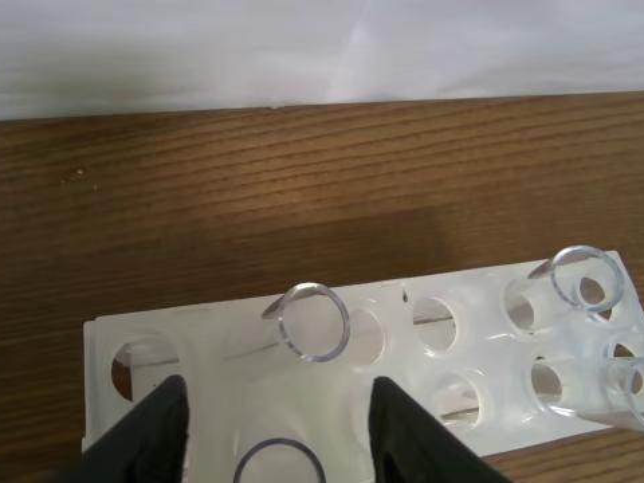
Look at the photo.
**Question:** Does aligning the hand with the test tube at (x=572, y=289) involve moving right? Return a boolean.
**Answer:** True

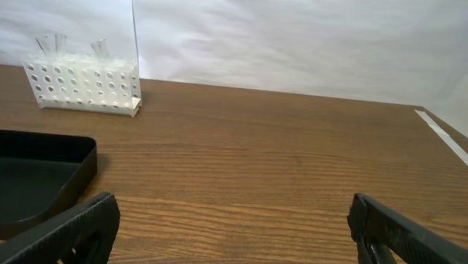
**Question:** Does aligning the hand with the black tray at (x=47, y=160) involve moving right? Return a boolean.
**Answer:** False

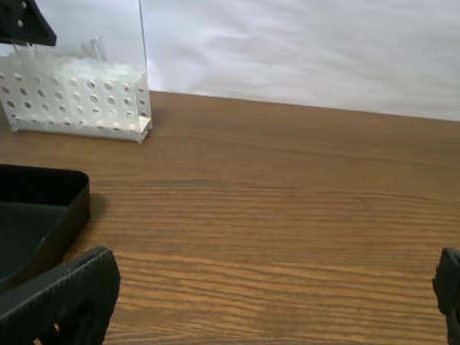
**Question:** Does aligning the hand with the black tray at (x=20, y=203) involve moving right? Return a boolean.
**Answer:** False

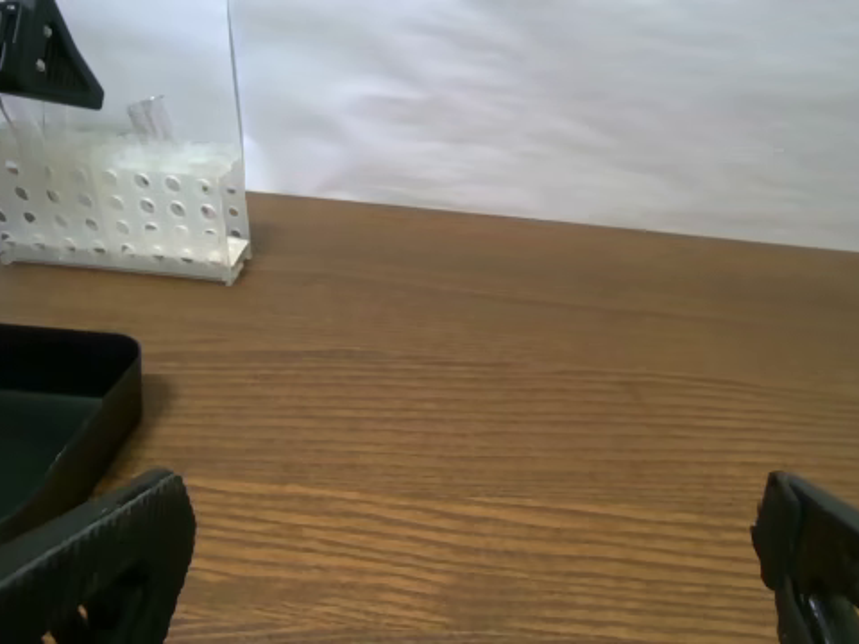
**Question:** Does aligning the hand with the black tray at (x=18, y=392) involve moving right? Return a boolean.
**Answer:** False

